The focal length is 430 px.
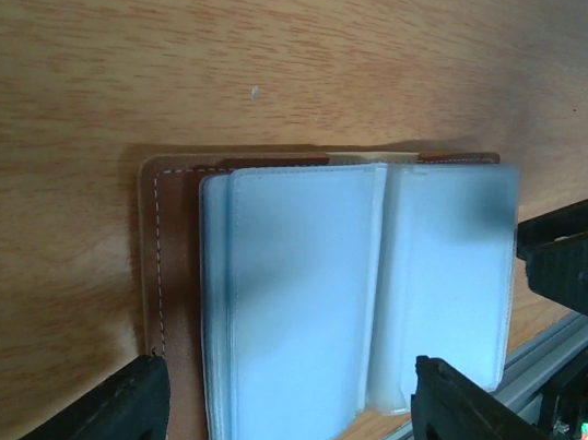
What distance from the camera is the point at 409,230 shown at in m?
0.15

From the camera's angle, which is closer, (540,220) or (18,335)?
(18,335)

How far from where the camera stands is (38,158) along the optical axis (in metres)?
0.08

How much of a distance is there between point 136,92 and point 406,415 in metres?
0.18

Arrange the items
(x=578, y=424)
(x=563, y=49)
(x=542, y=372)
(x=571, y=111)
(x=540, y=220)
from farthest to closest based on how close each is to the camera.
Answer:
(x=578, y=424), (x=542, y=372), (x=571, y=111), (x=563, y=49), (x=540, y=220)

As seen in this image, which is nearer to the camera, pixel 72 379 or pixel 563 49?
pixel 72 379

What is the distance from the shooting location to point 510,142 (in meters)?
0.22

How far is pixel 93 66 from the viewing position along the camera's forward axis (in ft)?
0.29

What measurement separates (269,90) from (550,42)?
18.5cm

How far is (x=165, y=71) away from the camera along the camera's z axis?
97mm

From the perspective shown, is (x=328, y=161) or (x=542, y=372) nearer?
(x=328, y=161)

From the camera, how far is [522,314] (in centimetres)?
27.1

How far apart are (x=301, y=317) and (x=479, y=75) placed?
133 mm

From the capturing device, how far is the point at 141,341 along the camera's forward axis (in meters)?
0.10

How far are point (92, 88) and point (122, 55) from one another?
10 mm

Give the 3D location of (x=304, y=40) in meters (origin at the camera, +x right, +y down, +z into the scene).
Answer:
(0.003, -0.051, 0.122)

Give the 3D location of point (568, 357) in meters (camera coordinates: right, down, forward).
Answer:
(0.224, 0.112, 0.347)

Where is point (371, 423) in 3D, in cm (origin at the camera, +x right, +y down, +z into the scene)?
(3.3, 8.7, 18.0)

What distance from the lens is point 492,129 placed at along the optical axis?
7.92 inches

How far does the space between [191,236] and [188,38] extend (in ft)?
0.15

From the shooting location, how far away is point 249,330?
114 mm

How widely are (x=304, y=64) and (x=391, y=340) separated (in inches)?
3.92

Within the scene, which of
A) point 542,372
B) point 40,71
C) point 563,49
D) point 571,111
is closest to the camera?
point 40,71
